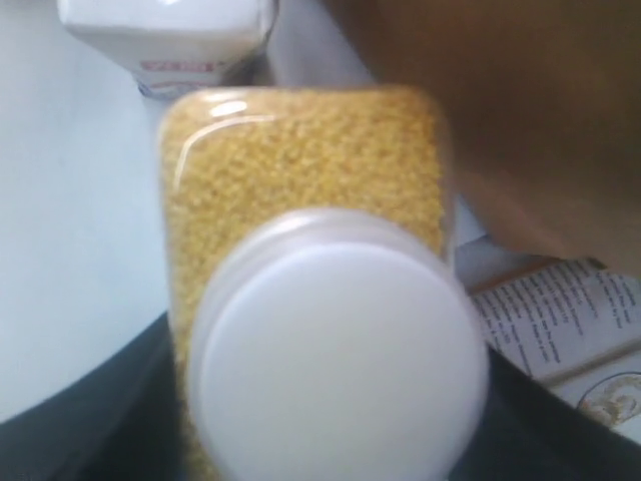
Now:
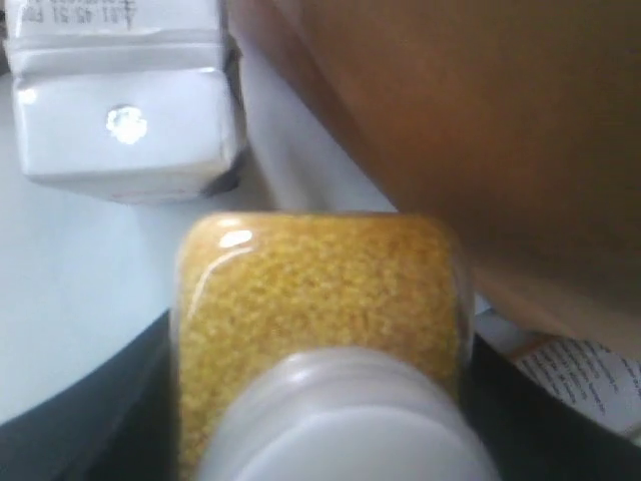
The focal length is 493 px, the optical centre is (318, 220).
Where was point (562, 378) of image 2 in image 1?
[546, 302]
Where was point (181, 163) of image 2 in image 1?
[215, 29]
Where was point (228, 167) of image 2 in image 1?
[260, 40]
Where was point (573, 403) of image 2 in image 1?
[554, 324]
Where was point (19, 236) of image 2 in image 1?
[31, 123]
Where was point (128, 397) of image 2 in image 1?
on the gripper
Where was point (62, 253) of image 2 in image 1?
[73, 144]
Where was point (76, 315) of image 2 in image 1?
[85, 206]
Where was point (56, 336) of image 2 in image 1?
[65, 225]
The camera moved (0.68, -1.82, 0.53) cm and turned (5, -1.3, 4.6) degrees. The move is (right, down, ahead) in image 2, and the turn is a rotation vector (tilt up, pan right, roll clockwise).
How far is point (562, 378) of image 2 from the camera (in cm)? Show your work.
In image 1: (546, 302)
Lens distortion: small
With the camera's turn undone = (546, 302) rotated by (-5, 1.3, -4.6) degrees = (572, 328)
Disparity in y = 328 - 378 = -50 px
Pixels from centre = 328 - 220 = 108 px
Depth = (focal length × move down - pixels from centre × move ahead) / disparity = (493 × (-1.82) - 108 × 0.53) / (-50) = (-897.26 - 57.24) / (-50) = -954.5 / (-50) = 19.1 cm
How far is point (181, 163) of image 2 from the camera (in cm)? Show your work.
In image 1: (215, 29)
Lens distortion: small
With the camera's turn undone = (215, 29) rotated by (-5, 1.3, -4.6) degrees = (217, 86)
Disparity in y = 86 - 163 = -77 px
Pixels from centre = 86 - 220 = -134 px
Depth = (focal length × move down - pixels from centre × move ahead) / disparity = (493 × (-1.82) - (-134) × 0.53) / (-77) = (-897.26 - (-71.02)) / (-77) = -826.24 / (-77) = 10.7 cm
